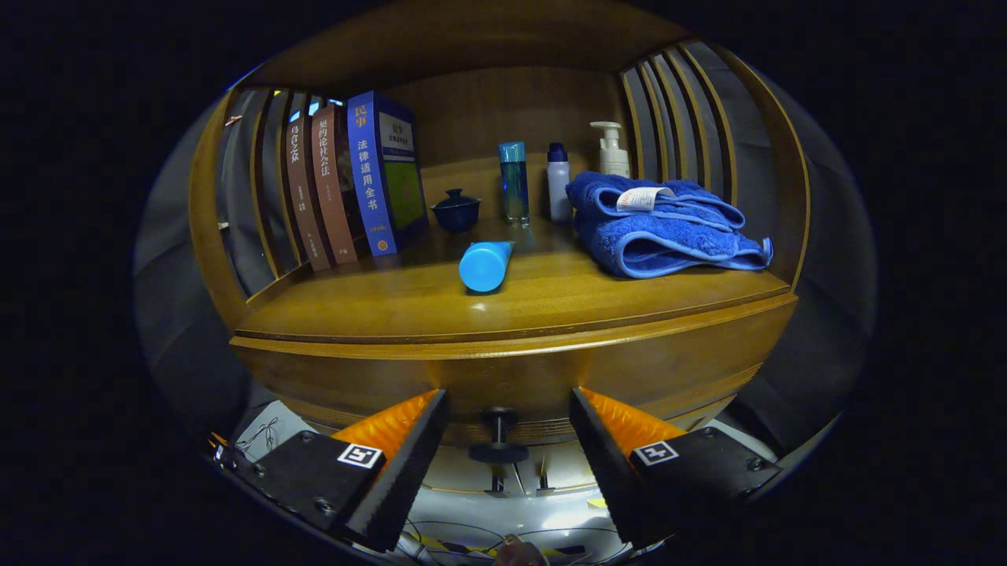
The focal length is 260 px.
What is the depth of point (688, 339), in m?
0.125
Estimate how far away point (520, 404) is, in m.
0.142
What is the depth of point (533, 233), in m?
0.339
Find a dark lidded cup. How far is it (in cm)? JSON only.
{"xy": [455, 209], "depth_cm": 37.1}
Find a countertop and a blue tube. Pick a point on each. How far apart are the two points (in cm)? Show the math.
Countertop: pixel (551, 303), depth ≈ 16.2 cm
Blue tube: pixel (484, 266), depth ≈ 17.6 cm
Offset across the image ≈ 5.2 cm
Depth offset = 17.6 − 16.2 = 1.4 cm
Straight-line distance = √(offset across the image² + depth offset²) = √(5.2² + 1.4²) = 5.4 cm
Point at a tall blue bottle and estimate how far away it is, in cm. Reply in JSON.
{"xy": [514, 182], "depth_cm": 36.7}
